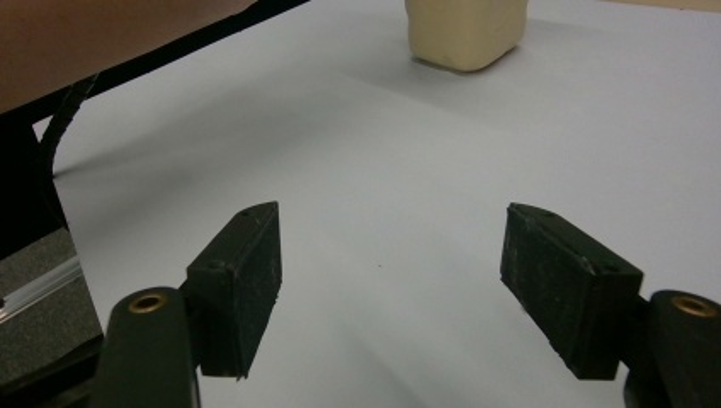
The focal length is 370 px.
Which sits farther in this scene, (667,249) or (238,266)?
(667,249)

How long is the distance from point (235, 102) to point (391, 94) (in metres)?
0.15

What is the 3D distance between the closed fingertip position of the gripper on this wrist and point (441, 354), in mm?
74

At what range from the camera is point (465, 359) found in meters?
0.15

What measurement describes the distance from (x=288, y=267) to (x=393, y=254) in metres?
0.06

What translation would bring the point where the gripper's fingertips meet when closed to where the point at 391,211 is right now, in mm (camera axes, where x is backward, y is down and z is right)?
(-103, -2, 10)

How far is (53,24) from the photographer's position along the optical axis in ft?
0.66

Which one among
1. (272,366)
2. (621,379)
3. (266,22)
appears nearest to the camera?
(621,379)

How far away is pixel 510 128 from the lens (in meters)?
0.25

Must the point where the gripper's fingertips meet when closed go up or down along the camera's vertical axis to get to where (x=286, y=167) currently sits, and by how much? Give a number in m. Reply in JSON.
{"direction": "up", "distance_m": 0.032}

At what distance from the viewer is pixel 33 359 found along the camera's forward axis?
103.2 centimetres

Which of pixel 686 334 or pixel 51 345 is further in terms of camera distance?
pixel 51 345

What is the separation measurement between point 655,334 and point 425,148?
197 mm

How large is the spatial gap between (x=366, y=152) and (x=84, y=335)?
120.5 cm

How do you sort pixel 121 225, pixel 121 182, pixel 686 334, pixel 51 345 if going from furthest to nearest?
pixel 51 345, pixel 121 182, pixel 121 225, pixel 686 334

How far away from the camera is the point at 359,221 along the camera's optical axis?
0.21m

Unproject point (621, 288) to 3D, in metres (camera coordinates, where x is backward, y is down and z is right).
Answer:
(-0.067, 0.016, 0.048)

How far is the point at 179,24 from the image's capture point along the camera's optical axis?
243 mm

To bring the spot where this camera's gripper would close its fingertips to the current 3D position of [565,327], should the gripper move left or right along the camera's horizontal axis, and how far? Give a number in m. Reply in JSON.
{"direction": "right", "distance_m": 0.034}

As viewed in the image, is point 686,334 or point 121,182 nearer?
point 686,334

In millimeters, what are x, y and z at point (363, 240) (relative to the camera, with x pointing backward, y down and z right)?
(-204, 20, 2)

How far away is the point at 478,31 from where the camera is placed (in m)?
0.28

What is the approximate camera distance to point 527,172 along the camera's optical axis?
21.7cm

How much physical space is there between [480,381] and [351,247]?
9.1 cm

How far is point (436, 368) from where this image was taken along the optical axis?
15.1cm

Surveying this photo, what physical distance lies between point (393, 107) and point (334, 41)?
0.16 meters

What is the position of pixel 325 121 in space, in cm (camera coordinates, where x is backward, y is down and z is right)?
(-29.6, -6.5, -2.7)
